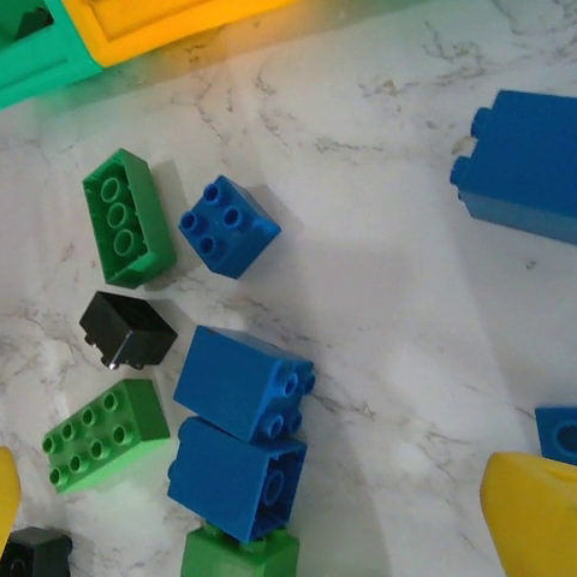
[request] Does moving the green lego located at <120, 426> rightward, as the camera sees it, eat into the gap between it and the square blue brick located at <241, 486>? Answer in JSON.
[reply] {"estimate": "yes"}
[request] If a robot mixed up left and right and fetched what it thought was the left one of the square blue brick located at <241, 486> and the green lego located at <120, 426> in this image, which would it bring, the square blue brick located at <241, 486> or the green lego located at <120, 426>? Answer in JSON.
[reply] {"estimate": "the square blue brick"}
